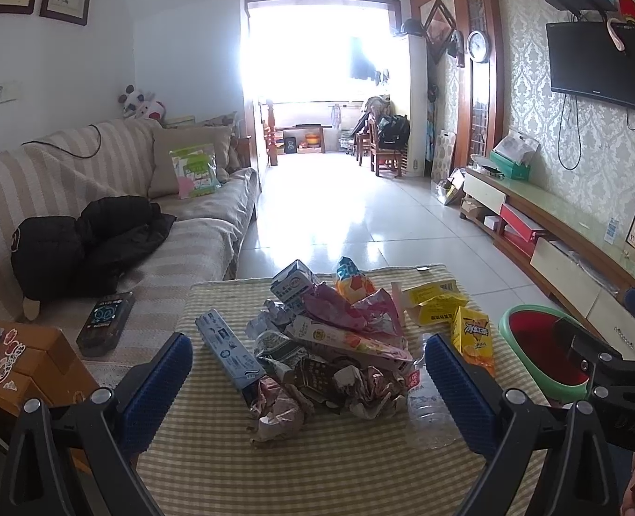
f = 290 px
Now find how far the spot at pixel (267, 163) is from the spot at pixel (196, 304). In feet, please.
Answer: 10.9
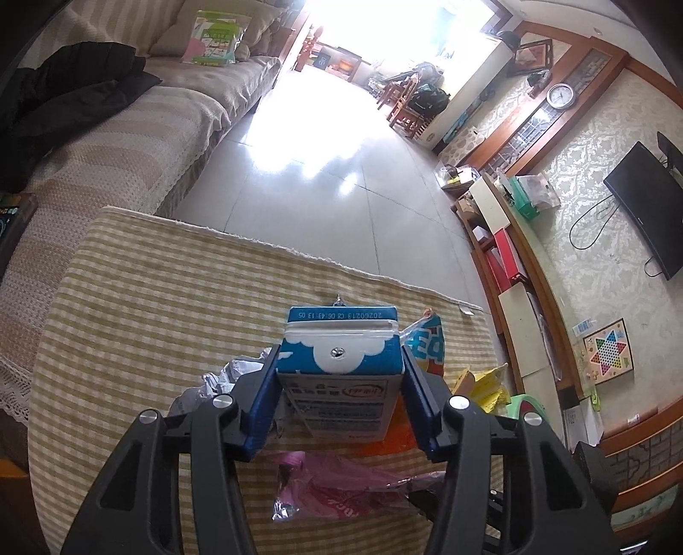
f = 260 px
Now find how far the spot at pixel (282, 363) is from the spot at pixel (484, 134). In feet, please.
Answer: 9.3
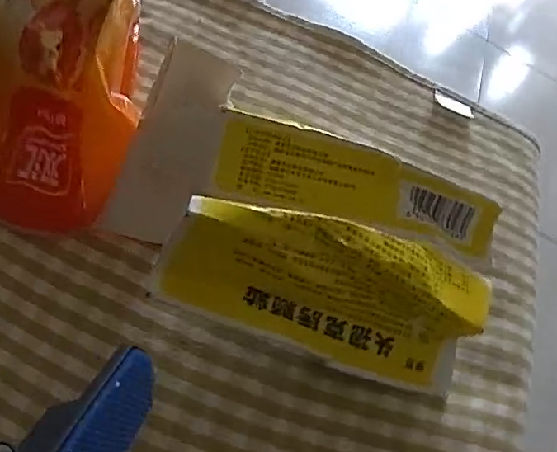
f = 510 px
Now find how far the spot at pixel (108, 70) is from the spot at pixel (106, 327). In feet, please.
Answer: 0.3
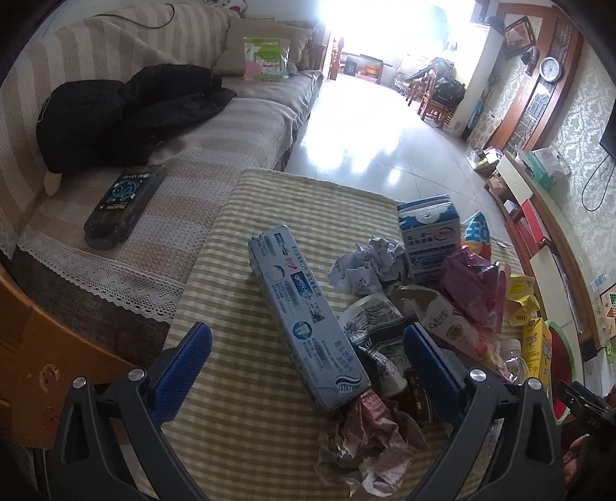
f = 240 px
Now find how far the spot at pixel (243, 206) is from the spot at pixel (349, 66). In feet, please.
Answer: 14.4
